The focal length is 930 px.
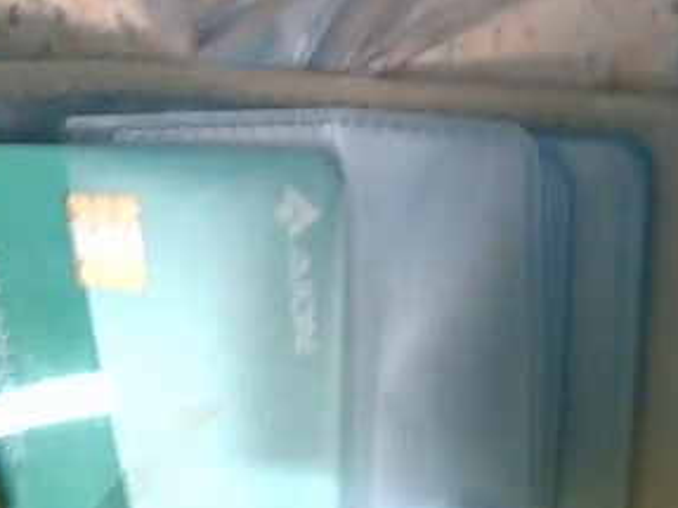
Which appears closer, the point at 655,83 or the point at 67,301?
the point at 655,83

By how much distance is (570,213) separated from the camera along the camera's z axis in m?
0.09

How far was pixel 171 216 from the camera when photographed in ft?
0.33

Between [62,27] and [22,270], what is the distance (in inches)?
1.21

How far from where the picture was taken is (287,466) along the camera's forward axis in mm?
107

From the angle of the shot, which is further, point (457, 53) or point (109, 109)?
point (109, 109)

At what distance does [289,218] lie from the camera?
0.10 metres

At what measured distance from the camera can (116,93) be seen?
0.11 meters

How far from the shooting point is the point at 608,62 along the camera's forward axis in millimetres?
83

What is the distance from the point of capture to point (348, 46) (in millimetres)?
96

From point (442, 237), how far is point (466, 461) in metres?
0.03

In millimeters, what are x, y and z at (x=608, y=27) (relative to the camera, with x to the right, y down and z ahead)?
(24, -21, 82)

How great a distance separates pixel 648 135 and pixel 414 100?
2.4 cm

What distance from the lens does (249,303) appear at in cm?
10.1

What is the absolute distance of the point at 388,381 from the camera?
0.10 meters

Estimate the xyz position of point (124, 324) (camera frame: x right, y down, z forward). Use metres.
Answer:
(-0.024, 0.008, 0.106)

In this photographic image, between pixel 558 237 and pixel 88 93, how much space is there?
6.1cm

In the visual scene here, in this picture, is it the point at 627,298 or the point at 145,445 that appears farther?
the point at 145,445

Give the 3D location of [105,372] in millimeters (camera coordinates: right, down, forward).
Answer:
(-27, 14, 109)

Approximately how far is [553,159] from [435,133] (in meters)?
0.01

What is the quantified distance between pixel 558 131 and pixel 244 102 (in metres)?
0.04
